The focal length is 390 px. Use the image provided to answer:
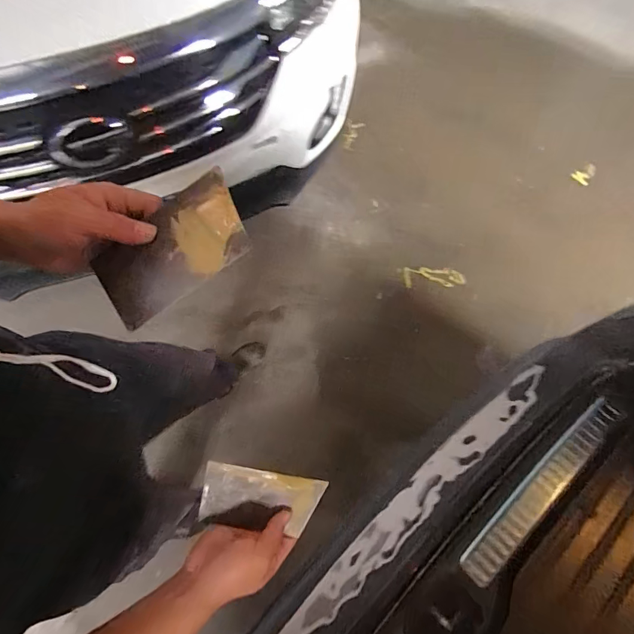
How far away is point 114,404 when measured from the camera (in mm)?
778

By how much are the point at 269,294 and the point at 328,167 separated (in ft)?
2.22

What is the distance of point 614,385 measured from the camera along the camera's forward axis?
73.6cm

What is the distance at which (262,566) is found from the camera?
1.332ft

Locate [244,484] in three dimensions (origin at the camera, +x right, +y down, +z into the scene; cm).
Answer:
(-8.4, 19.4, 45.7)

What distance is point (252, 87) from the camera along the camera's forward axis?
3.439 ft

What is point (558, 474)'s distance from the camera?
0.67 metres

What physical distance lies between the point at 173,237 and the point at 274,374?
1238mm

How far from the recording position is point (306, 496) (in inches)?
18.10

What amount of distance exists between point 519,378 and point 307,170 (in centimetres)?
98.5

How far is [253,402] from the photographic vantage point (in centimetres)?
148.0

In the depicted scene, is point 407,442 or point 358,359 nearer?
point 407,442

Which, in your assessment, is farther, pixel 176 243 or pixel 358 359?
pixel 358 359

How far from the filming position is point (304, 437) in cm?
141.9

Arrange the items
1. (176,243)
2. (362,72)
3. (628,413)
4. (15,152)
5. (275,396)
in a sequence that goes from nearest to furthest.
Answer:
(176,243)
(628,413)
(15,152)
(275,396)
(362,72)

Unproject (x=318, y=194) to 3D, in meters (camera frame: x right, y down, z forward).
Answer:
(0.007, -0.546, 1.748)

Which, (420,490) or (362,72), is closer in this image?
(420,490)

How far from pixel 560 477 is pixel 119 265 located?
741mm

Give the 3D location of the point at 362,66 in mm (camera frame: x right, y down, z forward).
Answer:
(265, -1451, 2280)

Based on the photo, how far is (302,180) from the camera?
4.617ft

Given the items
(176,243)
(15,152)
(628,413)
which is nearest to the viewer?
(176,243)

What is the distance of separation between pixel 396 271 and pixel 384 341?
1.081 feet

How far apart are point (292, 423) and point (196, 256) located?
4.004ft
